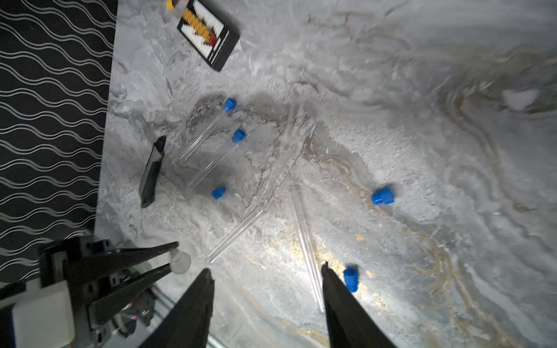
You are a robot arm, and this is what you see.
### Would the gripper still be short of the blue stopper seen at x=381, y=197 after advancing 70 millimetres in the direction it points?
yes

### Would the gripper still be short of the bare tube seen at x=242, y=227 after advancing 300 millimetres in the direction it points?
no

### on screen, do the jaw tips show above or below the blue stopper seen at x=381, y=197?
In the photo, the jaw tips are below the blue stopper seen at x=381, y=197.

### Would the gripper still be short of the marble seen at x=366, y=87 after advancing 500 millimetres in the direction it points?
no

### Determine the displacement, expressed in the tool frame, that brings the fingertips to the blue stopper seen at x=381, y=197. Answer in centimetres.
Shift 12.2 centimetres right, 3.4 centimetres down and 11.9 centimetres forward.

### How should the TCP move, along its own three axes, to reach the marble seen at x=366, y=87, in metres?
Measured from the fingertips in the gripper's own frame, the marble seen at x=366, y=87 lies 0.116 metres right, 0.066 metres up and 0.194 metres forward.

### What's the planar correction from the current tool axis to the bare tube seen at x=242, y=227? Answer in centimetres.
To center the bare tube seen at x=242, y=227 on the tool axis, the gripper moves 4.6 centimetres left and 12.9 centimetres down.

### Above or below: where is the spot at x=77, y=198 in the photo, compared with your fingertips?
In the photo, the spot at x=77, y=198 is above the fingertips.

